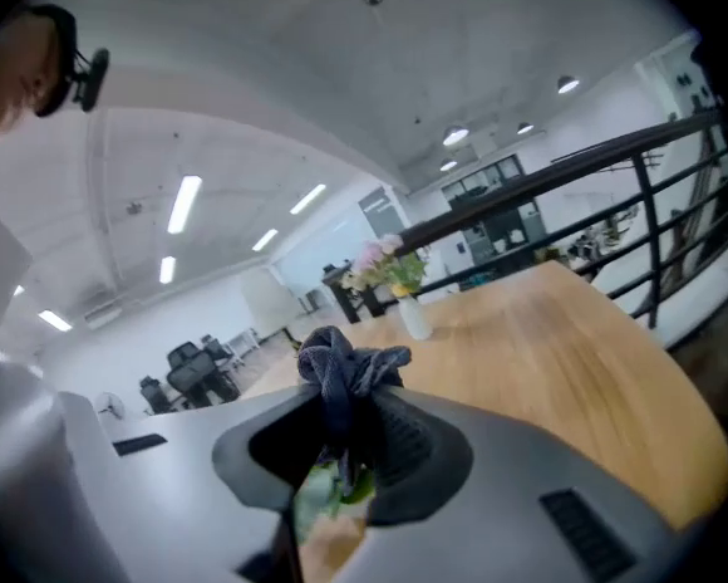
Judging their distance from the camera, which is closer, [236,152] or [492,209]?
[492,209]

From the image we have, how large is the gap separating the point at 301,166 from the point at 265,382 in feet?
14.931

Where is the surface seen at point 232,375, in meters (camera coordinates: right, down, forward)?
(-1.444, 0.943, 1.740)

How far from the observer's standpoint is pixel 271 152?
9.265 ft

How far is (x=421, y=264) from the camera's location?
0.472 meters

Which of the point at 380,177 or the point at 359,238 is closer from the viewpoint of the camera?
the point at 380,177

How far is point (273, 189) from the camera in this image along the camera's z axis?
3892mm

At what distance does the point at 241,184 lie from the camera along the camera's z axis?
3121 millimetres

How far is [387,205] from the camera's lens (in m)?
4.724

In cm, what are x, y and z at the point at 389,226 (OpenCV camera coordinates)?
(69.3, -170.6, 487.5)

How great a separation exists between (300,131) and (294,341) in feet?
5.274

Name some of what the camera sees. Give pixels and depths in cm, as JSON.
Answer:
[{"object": "cloth", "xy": [347, 372], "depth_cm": 9.6}]

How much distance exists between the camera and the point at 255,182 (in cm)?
335.9

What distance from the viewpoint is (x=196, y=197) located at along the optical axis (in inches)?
99.68

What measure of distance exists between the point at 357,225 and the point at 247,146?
125.60 inches

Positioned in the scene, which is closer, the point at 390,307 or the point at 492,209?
the point at 492,209

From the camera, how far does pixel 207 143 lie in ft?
5.854
